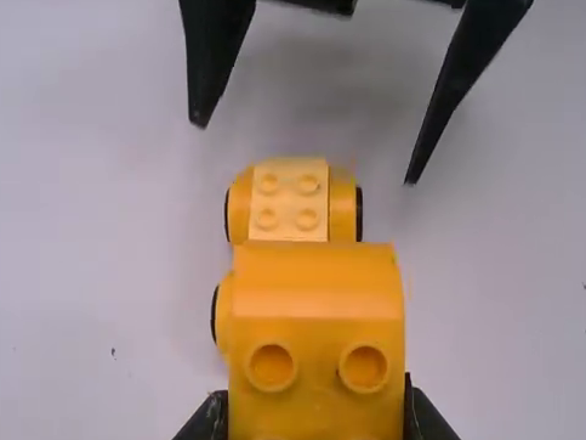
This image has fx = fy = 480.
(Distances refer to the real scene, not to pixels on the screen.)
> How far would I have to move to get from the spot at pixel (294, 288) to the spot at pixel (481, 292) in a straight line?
Approx. 0.150 meters
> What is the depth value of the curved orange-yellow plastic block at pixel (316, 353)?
Approx. 0.083 meters
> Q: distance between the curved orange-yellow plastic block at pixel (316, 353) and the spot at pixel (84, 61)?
Approx. 0.282 meters
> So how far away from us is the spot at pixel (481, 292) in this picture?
Approx. 0.210 meters
